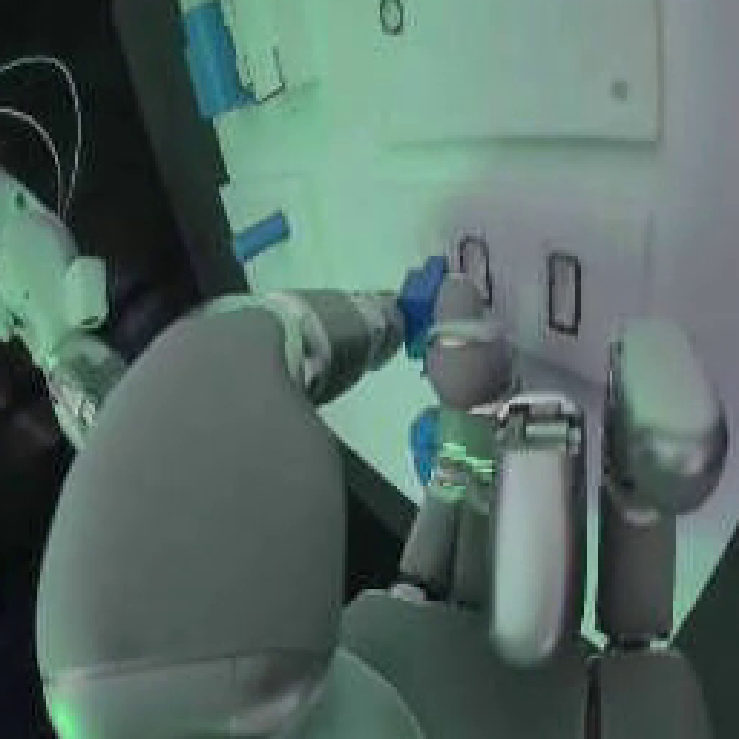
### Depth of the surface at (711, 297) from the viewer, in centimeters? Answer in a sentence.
It's 8.4 cm away.

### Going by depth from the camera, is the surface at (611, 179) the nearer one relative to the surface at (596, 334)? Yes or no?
yes

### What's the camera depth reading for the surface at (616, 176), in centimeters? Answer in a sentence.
I'd say 9.2 cm.

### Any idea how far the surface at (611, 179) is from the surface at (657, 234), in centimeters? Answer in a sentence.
That's roughly 1.8 cm.

